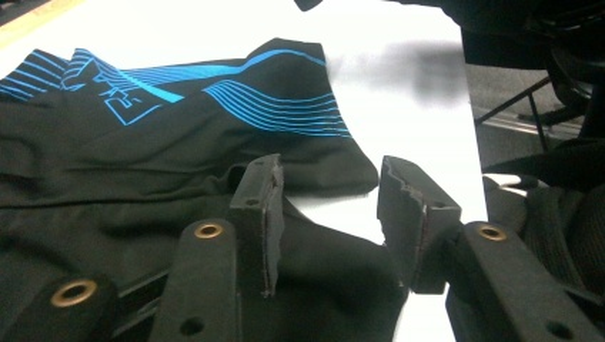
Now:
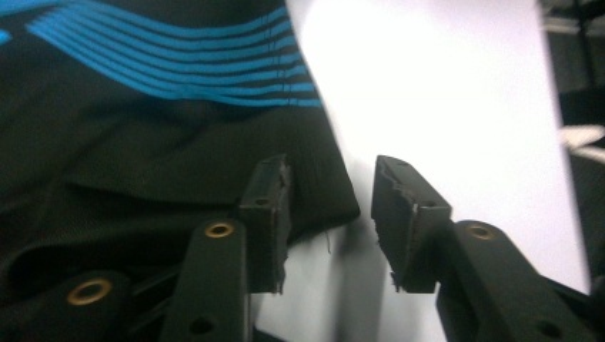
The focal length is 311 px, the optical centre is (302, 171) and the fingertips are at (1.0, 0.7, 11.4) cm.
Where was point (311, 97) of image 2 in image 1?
[348, 134]
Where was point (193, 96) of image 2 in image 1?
[283, 130]
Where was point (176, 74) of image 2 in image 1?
[272, 119]
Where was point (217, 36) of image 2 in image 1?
[293, 102]
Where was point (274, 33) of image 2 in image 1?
[326, 104]
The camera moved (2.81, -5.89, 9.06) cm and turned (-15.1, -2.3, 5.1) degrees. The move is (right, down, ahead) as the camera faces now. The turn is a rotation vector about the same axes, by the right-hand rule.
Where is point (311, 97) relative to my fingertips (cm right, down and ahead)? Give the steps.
In image 1: (348, 134)
Lens distortion: small
Corrected for the turn = (348, 134) rotated by (15.1, 2.3, -5.1) degrees = (357, 41)
Disparity in y = 41 - 97 = -56 px
Pixels from centre = 41 - 171 = -130 px
Depth = (focal length * move down - pixels from centre * move ahead) / disparity = (311 * (-5.89) - (-130) * 9.06) / (-56) = (-1831.79 - (-1177.8)) / (-56) = -653.99 / (-56) = 11.7 cm
Right of the camera = (x - centre x) * depth / focal length = (311 - 302) * 11.7 / 311 = 0.3 cm
Down from the camera = (y - centre y) * depth / focal length = (97 - 171) * 11.7 / 311 = -2.8 cm
From the fingertips = (right, down, depth) - fingertips = (0.3, -2.8, 11.7) - (1.0, 0.7, 11.4) = (-0.7, -3.5, 0.3) cm
Would closing now pinch that exact spot? no
